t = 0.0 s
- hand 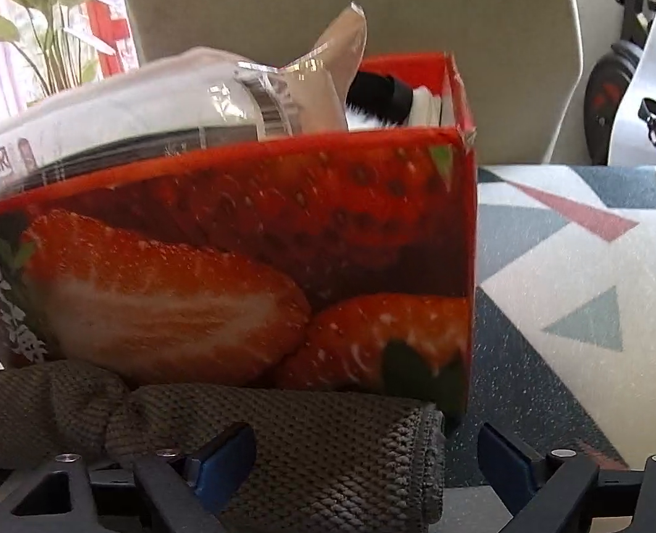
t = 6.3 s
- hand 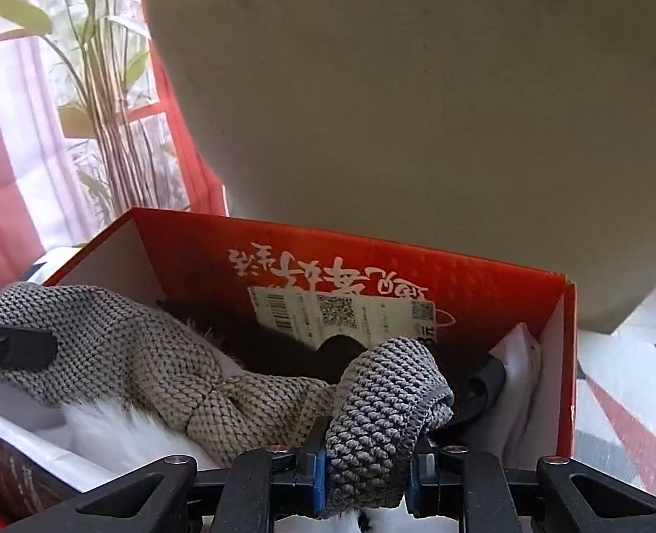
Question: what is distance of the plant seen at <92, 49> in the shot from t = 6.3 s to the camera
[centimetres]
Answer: 54.7 centimeters

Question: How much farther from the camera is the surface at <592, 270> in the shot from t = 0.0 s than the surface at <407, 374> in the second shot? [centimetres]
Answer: 14.5 centimeters

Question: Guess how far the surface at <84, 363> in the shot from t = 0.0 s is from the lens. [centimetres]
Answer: 21.0 centimeters

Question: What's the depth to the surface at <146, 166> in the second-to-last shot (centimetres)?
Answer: 15.3 centimeters

